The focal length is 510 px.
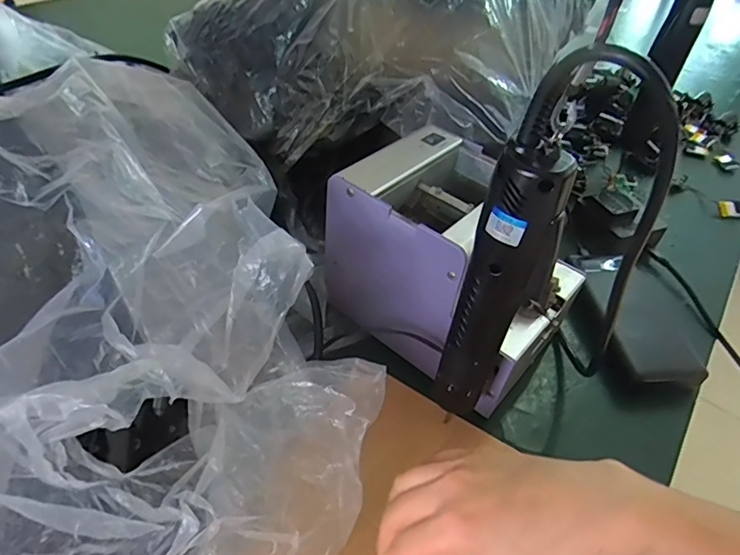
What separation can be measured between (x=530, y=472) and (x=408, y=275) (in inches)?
6.40

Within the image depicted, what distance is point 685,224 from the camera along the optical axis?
2.233ft

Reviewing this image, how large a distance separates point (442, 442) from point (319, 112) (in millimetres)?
313

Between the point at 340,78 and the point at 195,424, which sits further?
the point at 340,78

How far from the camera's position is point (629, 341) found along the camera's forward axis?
0.452 meters

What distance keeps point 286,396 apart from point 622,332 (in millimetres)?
311

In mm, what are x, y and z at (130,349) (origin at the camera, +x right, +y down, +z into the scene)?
(-144, 43, 305)

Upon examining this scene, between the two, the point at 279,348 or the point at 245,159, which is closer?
the point at 279,348

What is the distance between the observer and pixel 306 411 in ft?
1.070

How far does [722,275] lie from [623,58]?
0.622 meters

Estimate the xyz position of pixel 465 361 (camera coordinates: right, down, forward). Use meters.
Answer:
(0.062, 0.055, 0.330)

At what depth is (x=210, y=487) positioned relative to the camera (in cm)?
28.1

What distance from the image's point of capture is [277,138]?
1.566ft

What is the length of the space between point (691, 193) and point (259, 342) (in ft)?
2.086

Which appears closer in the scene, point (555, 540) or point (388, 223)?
point (555, 540)

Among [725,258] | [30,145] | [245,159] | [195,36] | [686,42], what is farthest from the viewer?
[725,258]

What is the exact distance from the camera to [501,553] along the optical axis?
25.4 centimetres

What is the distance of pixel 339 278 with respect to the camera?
0.444m

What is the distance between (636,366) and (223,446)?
1.136ft

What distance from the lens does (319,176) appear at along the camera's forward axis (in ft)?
1.675

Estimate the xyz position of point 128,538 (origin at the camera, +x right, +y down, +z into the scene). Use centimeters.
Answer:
(-11.8, 12.7, 24.8)

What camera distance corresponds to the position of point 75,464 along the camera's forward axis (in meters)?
0.287

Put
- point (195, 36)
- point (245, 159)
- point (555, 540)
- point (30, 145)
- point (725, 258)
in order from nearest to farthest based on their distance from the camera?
point (555, 540)
point (30, 145)
point (245, 159)
point (195, 36)
point (725, 258)
